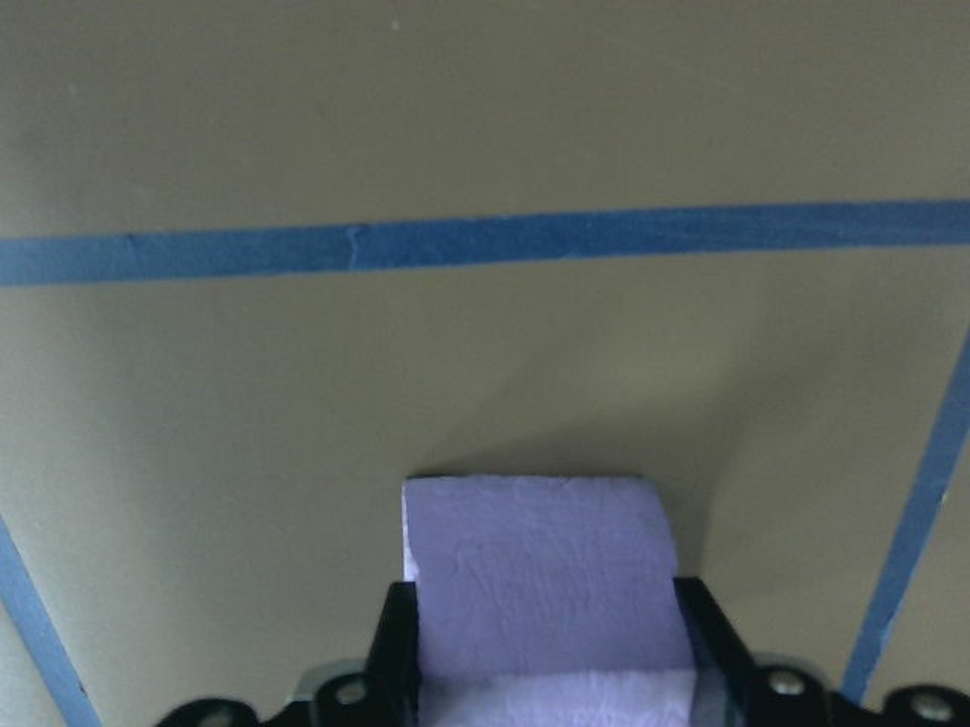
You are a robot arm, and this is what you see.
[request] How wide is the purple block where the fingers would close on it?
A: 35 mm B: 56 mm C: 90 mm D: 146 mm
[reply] B
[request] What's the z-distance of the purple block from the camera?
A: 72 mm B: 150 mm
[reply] B
